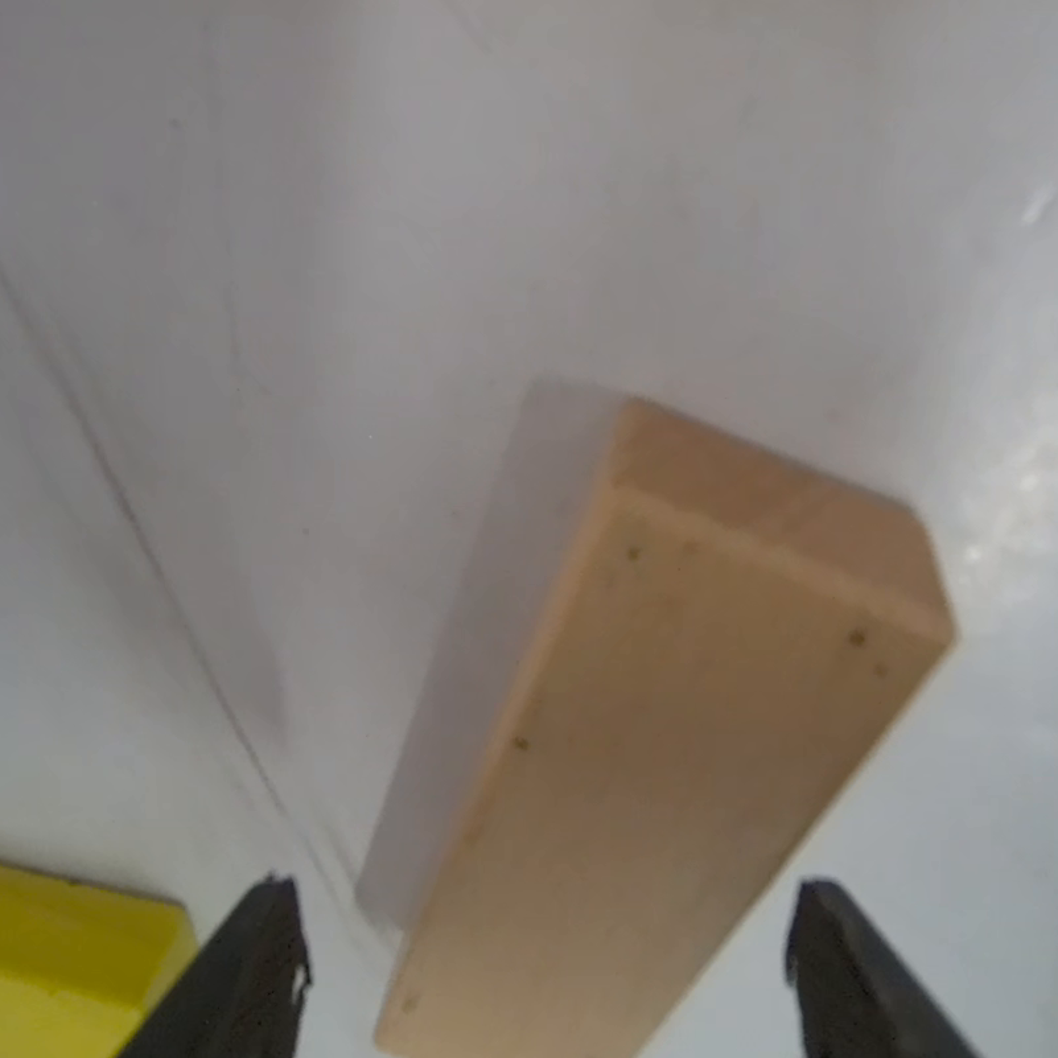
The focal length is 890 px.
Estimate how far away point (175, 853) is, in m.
0.128
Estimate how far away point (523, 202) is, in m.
0.072
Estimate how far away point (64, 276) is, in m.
0.084
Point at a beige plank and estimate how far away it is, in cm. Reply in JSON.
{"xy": [748, 626], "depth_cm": 7.0}
